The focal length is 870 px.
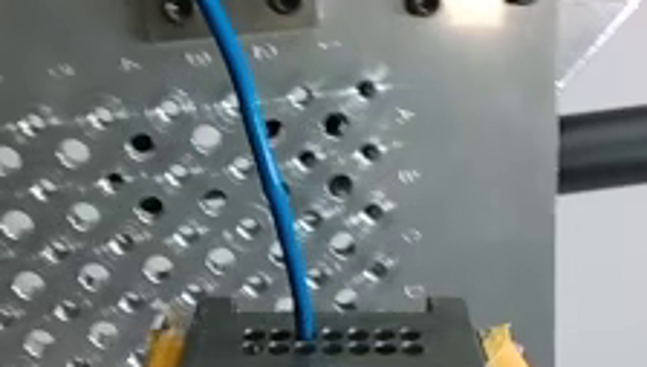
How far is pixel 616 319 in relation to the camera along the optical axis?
351mm

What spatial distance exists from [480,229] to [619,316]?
10.2 centimetres

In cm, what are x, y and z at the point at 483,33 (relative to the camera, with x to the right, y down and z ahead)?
(4.9, -4.6, 27.0)

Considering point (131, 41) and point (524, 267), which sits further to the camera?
point (524, 267)

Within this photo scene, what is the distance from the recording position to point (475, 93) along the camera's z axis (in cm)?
27.5

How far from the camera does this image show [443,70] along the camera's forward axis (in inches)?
10.68

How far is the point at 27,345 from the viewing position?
27.4 centimetres

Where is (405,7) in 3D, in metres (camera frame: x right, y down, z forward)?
(0.025, -0.052, 0.264)

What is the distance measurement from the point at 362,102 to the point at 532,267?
8.2cm

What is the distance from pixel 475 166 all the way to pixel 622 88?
79 mm

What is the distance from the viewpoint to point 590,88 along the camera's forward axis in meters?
0.32

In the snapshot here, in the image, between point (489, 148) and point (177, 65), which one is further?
point (489, 148)

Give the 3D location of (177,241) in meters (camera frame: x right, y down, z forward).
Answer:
(-0.046, 0.018, 0.272)

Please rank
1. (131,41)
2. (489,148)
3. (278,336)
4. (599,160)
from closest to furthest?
(278,336) → (131,41) → (489,148) → (599,160)

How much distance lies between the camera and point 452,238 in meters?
0.28

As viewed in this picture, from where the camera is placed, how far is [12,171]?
0.26 meters

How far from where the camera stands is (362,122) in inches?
10.70

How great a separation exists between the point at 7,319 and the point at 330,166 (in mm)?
113

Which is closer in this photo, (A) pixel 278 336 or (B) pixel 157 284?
(A) pixel 278 336

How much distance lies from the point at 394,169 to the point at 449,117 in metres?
0.02

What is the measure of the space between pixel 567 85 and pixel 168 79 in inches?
5.68

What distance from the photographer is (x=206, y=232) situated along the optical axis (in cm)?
27.3

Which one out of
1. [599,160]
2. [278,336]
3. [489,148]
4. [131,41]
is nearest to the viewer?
[278,336]
